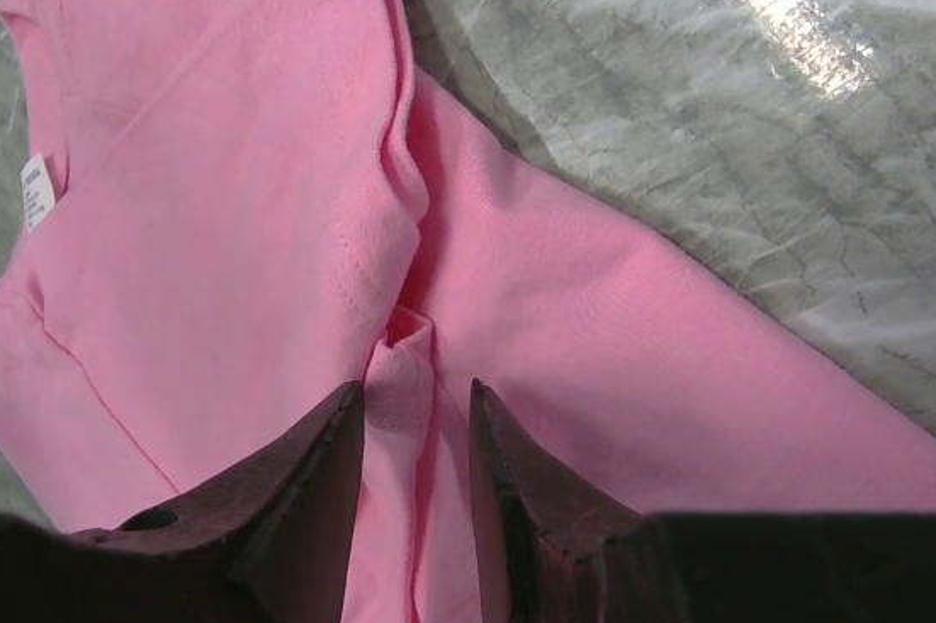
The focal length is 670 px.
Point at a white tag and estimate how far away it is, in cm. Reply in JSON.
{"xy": [38, 190], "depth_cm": 24.1}
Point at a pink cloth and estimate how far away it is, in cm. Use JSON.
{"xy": [286, 221], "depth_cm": 17.3}
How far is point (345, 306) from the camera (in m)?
0.15
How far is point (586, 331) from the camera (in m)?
0.14
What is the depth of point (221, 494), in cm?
8.5
